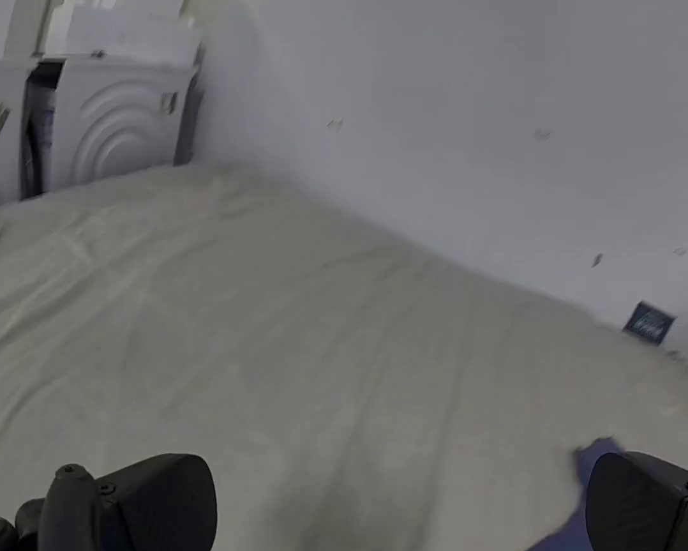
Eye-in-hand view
The spot at (513, 69) is at a depth of 89.1 centimeters.
Between the spot at (120, 422) and the spot at (644, 250), the one lying at greater depth is the spot at (644, 250).
The camera's distance to the spot at (648, 207) is greater than its distance to the spot at (302, 492) by 51.2 centimeters.
The estimated distance from the spot at (481, 41) to the spot at (302, 492) is 118.6 centimeters.
The range from the camera to the spot at (572, 90) is 83.8 centimeters.
The spot at (648, 207) lies at a distance from the spot at (120, 422) of about 135.3 centimeters.
